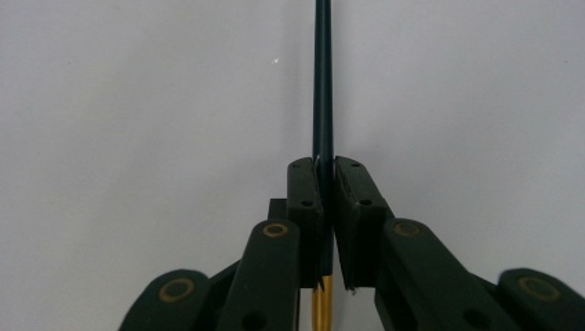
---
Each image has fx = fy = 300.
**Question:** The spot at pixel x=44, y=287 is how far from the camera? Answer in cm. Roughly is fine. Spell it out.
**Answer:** Thirteen centimetres

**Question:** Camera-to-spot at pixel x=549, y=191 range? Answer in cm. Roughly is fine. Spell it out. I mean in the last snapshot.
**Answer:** Twelve centimetres

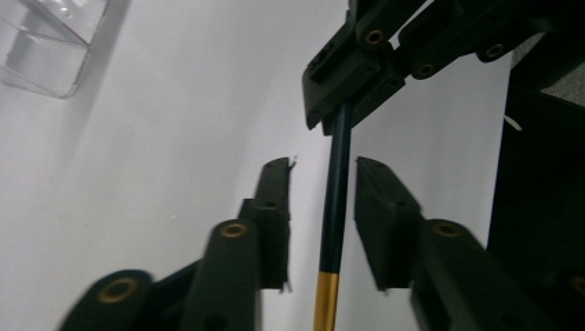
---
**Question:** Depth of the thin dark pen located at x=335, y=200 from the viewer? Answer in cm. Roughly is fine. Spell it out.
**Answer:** Nine centimetres

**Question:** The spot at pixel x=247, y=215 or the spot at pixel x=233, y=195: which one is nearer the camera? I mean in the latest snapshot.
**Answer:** The spot at pixel x=247, y=215

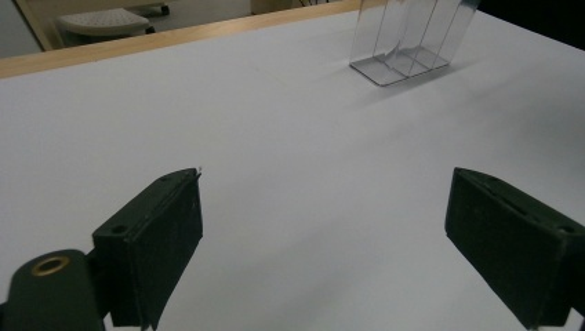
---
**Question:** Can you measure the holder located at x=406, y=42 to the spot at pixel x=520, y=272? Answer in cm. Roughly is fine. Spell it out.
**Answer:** Twenty-eight centimetres

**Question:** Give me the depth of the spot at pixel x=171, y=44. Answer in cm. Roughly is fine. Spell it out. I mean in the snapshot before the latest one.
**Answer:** Twenty-two centimetres

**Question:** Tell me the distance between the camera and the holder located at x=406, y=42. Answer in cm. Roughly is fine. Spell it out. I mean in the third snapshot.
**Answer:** Thirty centimetres

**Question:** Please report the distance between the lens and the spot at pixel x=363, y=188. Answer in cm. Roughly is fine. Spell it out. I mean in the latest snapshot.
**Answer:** Twenty-two centimetres

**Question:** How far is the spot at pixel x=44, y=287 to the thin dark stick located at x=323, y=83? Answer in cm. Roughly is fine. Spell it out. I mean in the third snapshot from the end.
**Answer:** Fourteen centimetres

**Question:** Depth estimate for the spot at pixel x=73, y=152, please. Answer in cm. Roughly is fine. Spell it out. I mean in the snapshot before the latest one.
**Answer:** Twenty-one centimetres

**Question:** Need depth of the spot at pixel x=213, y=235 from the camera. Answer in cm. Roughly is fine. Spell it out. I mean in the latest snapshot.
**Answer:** Nineteen centimetres

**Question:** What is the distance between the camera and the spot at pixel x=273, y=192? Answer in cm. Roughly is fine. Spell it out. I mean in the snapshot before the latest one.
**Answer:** Nine centimetres

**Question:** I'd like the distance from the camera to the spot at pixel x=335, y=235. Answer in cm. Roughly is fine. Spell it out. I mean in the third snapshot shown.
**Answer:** Nineteen centimetres

